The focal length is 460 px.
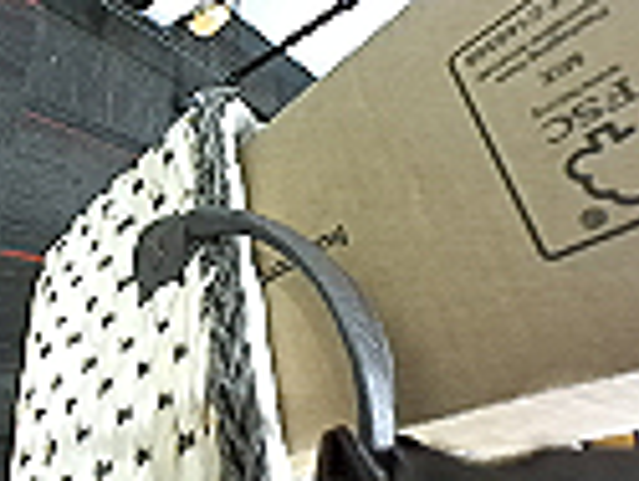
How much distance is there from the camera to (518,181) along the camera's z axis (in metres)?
0.147

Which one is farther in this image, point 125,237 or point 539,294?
point 125,237

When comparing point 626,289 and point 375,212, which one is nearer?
point 626,289

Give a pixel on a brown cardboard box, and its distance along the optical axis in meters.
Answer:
[467,232], 0.154 meters

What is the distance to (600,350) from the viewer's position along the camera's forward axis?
12.4 centimetres

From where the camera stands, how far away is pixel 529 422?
6.25 inches

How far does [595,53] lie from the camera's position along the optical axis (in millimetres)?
140

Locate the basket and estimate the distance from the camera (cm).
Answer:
(109, 360), 19.7 cm

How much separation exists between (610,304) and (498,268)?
0.030 m

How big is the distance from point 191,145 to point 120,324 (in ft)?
0.294

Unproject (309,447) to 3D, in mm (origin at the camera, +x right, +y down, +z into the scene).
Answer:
(-4, 69, 150)

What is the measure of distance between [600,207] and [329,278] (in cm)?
7.6

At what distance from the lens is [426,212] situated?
0.165m

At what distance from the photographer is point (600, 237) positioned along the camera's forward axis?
0.130 m

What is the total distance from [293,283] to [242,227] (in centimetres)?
2.9

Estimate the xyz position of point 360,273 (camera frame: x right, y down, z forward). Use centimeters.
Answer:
(1.5, 1.3, 17.6)

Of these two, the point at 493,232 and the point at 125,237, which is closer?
the point at 493,232

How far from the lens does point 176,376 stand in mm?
169

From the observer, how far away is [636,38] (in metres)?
0.135

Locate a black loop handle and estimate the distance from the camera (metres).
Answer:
(339, 294), 0.134 metres
